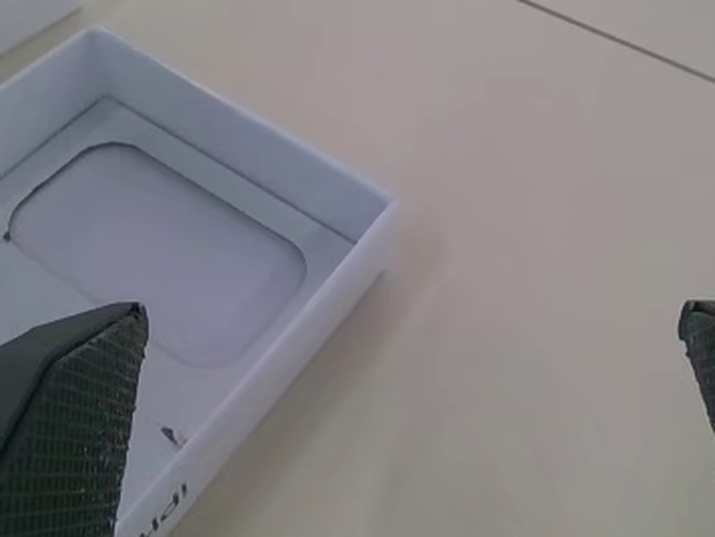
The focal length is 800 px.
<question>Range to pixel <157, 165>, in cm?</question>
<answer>24.4 centimeters</answer>
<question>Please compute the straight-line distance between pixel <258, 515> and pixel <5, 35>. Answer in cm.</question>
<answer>18.8 centimeters</answer>
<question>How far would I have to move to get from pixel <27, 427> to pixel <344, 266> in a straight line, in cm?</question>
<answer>13.7 centimeters</answer>
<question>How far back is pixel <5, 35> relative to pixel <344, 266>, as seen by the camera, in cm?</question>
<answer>6.8 centimeters</answer>
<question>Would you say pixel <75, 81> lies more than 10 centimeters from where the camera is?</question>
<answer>Yes</answer>
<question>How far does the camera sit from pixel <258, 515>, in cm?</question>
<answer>18.4 centimeters</answer>
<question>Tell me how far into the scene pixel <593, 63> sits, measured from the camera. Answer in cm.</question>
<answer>28.5 centimeters</answer>
